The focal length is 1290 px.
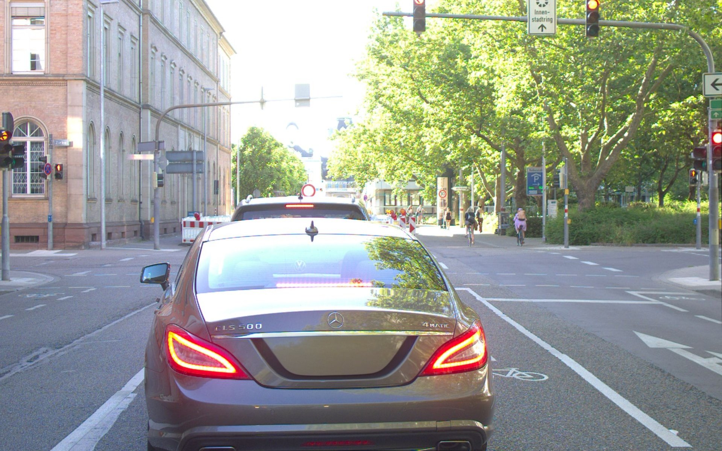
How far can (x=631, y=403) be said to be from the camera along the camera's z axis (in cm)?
1009

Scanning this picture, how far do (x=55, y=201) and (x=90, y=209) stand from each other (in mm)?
1263

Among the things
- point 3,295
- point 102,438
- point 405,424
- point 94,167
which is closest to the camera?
point 405,424

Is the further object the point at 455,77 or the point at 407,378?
the point at 455,77

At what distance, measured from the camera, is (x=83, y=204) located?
147 feet

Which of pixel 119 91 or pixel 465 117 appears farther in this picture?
pixel 465 117

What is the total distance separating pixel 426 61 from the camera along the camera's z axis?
71.7 metres

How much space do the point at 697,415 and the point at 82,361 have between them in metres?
6.21

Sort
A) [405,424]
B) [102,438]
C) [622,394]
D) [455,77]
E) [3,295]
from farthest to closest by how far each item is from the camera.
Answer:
[455,77] → [3,295] → [622,394] → [102,438] → [405,424]

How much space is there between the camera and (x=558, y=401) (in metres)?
10.2

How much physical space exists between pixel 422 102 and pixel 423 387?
6839 centimetres

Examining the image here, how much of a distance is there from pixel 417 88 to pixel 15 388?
6268cm

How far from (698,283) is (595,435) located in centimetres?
1892

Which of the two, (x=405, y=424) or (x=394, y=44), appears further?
(x=394, y=44)

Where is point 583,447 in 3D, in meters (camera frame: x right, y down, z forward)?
(1.44, 1.44, 8.23)

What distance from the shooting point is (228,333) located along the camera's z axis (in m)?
6.17

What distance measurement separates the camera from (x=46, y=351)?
545 inches

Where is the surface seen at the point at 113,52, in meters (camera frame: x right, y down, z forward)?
(-8.58, -5.87, 45.12)

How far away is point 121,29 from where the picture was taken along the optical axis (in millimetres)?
50306

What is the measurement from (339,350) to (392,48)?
65324 millimetres

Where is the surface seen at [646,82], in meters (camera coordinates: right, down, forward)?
(11.97, -5.73, 53.48)

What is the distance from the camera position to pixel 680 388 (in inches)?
436

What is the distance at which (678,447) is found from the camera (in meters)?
8.35
